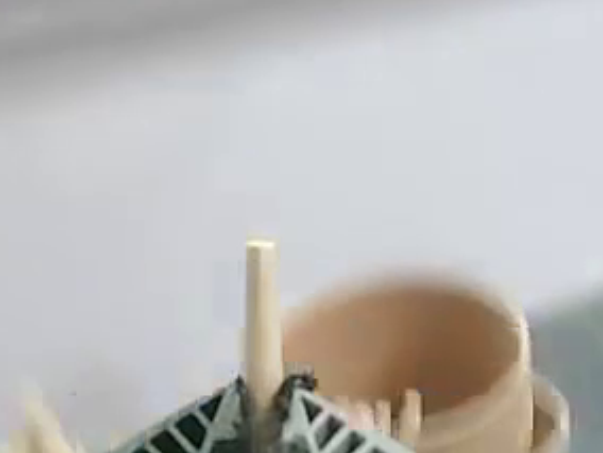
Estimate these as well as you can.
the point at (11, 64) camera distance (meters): 0.421
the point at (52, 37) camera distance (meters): 0.422
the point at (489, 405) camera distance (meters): 0.245
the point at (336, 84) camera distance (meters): 0.485
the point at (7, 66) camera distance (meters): 0.421
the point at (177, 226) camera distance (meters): 0.485
